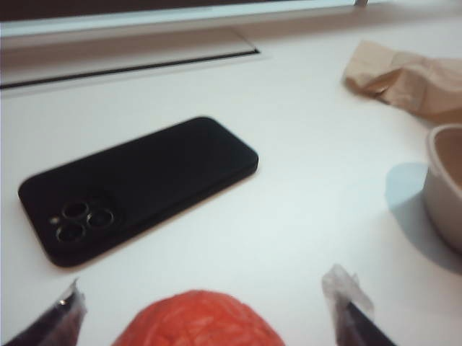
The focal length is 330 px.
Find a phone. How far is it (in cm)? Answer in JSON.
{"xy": [87, 205], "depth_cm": 21.2}
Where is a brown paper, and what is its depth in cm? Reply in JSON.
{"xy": [419, 84], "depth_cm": 36.4}
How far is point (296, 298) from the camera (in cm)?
18.8
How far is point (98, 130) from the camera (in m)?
0.290
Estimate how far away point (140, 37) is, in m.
0.448
